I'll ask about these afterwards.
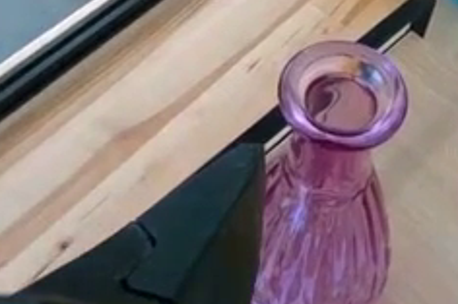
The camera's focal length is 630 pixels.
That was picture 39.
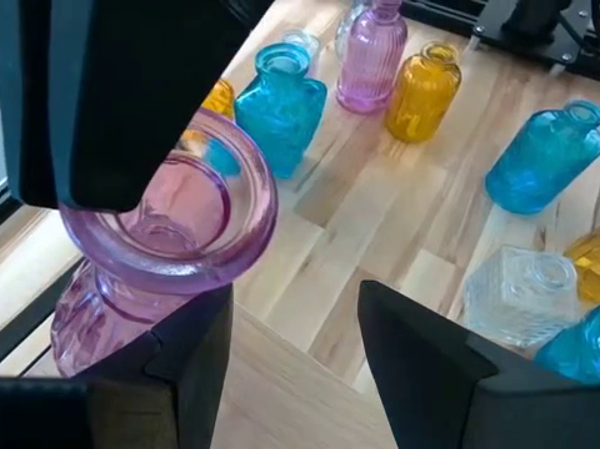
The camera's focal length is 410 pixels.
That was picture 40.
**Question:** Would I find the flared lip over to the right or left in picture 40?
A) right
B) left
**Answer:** B) left

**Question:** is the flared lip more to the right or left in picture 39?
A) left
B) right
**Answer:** B) right

